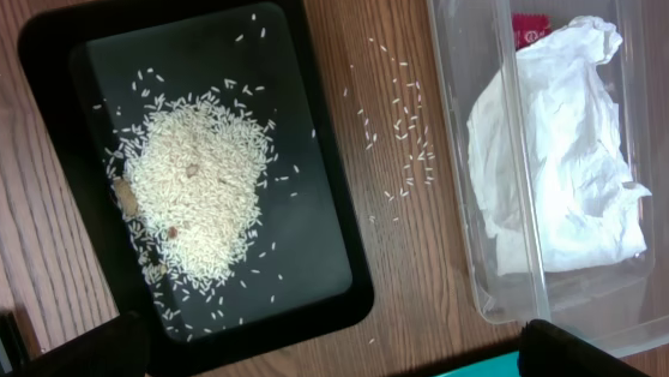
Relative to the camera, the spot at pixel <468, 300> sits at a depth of 14.4 in.
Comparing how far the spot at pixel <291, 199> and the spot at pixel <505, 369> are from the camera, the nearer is the spot at pixel <291, 199>.
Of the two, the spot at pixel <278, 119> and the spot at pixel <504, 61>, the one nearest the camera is the spot at pixel <504, 61>.
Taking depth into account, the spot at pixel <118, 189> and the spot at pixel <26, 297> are 4.5 in apart.
